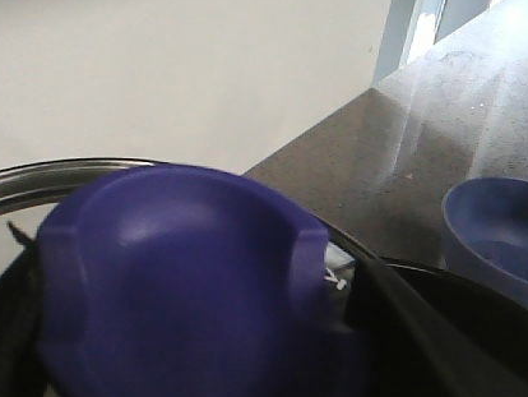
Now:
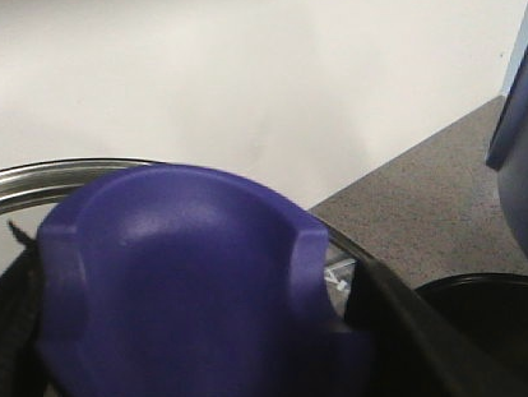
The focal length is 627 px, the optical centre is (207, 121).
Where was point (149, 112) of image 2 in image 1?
[15, 119]
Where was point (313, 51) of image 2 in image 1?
[186, 51]
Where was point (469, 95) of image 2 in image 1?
[343, 87]
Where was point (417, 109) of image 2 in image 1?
[295, 103]
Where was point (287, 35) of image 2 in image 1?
[159, 35]
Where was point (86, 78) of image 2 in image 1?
out of view
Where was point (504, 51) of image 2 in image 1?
[373, 45]
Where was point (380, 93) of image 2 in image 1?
[257, 90]
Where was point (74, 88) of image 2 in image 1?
out of view
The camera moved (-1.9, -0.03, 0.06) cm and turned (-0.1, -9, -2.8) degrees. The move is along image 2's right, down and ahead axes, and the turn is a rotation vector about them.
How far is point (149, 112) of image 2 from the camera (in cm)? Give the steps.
Same point in image 1: (15, 119)
Lens distortion: small
With the camera's turn undone = (15, 119) rotated by (0.1, 9, 2.8) degrees = (119, 111)
Parallax in x = 119 − 149 = -30 px
Pixels from centre = 119 − 207 = -88 px
Depth = (focal length × move right − pixels from centre × move ahead) / parallax = (627 × (-1.9) − (-88) × 0.06) / (-30) = (-1191.3 − (-5.28)) / (-30) = -1186.02 / (-30) = 39.5 cm
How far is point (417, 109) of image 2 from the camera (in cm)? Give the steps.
Same point in image 1: (295, 103)
Lens distortion: small
With the camera's turn undone = (295, 103) rotated by (0.1, 9, 2.8) degrees = (399, 108)
Parallax in x = 399 − 417 = -18 px
Pixels from centre = 399 − 207 = 192 px
Depth = (focal length × move right − pixels from centre × move ahead) / parallax = (627 × (-1.9) − 192 × 0.06) / (-18) = (-1191.3 − 11.52) / (-18) = -1202.82 / (-18) = 66.8 cm
